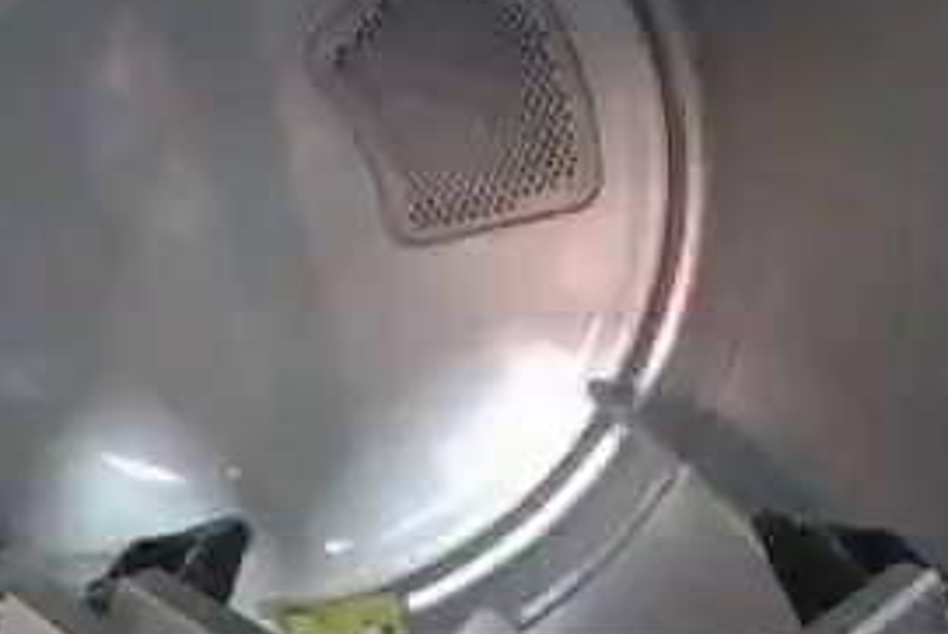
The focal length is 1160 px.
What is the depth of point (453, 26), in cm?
73.5
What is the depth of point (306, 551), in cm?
77.7
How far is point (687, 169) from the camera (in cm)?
74.1
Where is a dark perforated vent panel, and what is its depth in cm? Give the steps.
Location: (463, 78)
Edge pixels: (355, 138), (566, 29)
Apparent size = √((566 - 355)² + (138 - 29)²) = 237 px
Actual size ≈ 15.2 cm
Distance = focal length · actual size / apparent size = 1160 · 15.2 / 237 = 74.4 cm
